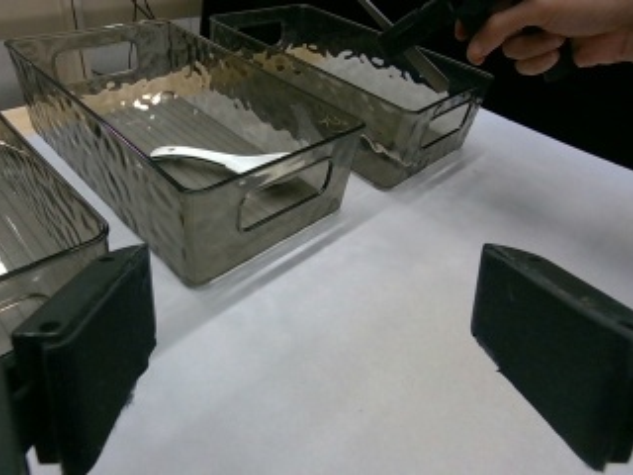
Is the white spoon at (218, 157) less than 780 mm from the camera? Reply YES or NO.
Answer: YES.
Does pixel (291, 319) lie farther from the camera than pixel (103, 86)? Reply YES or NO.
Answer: NO.
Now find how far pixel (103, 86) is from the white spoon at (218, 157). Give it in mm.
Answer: 159 mm.
